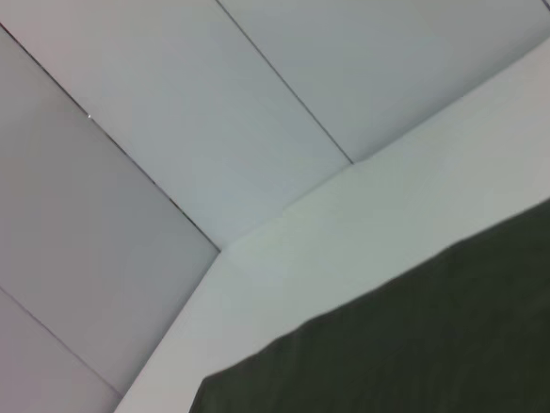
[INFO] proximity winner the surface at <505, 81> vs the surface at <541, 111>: surface at <541, 111>
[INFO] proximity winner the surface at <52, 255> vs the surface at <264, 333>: surface at <264, 333>
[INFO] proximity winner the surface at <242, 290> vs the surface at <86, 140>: surface at <242, 290>
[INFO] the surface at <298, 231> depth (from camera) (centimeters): 102.4
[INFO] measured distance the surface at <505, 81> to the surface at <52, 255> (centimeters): 81.6
